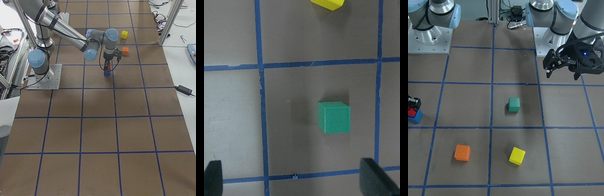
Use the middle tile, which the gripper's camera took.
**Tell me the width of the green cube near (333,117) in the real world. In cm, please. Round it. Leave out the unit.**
6

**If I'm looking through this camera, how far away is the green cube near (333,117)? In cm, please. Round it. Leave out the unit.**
42

